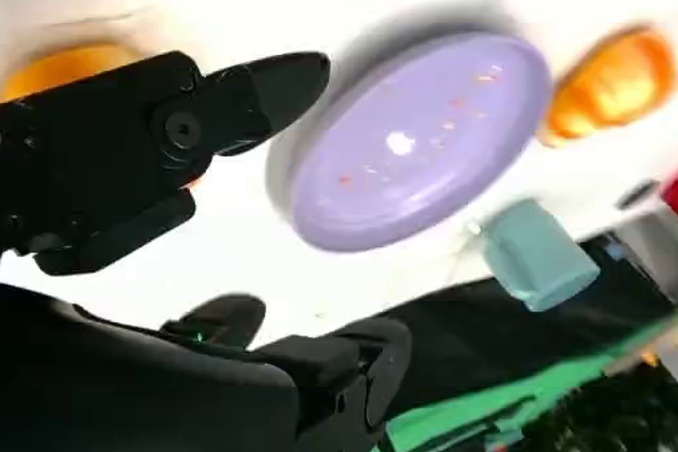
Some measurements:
**Question:** Hey, how wide's the mug? In centimeters, please. Reply in plain English.
**Answer:** The span of the mug from edge to edge is 8.5 cm.

**Question:** How far from the camera would you say the mug is? In centimeters, please. Reply in plain English.
**Answer:** The camera is separated from the mug by 53.6 cm.

